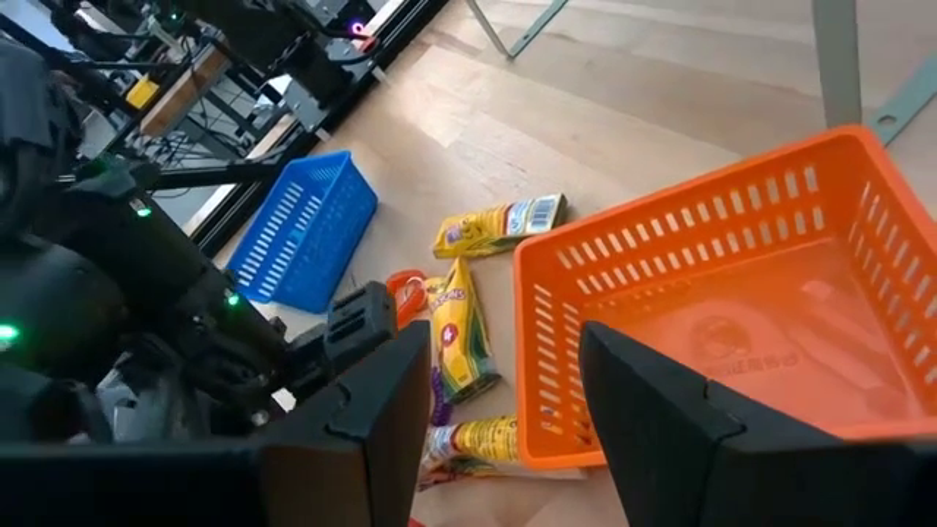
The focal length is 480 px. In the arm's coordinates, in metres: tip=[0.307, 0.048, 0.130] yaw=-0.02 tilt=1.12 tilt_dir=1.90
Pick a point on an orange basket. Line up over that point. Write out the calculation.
Orange basket: pixel (703, 352)
Going straight down, the gripper lands at: (686, 469)
Gap right in the image ≈ 0.021 m
Gap up in the image ≈ 0.049 m
Image right, in the arm's axes = (cos(yaw), sin(yaw)) = (cos(-0.02), sin(-0.02)) = (1.000, -0.020)
Image up, in the arm's axes = (-sin(yaw), cos(yaw)) = (0.020, 1.000)
Move = gap right × image right + gap up × image up = 0.021 × (1.000, -0.020) + 0.049 × (0.020, 1.000) = (0.022, 0.049) m
Target = tip + move = (0.307, 0.048) + (0.022, 0.049) = (0.329, 0.097) m
Distance to move = √(0.022² + 0.049²) = 0.054 m
Already lined up (within 0.02 m)? 0.054 ≥ 0.02, so no
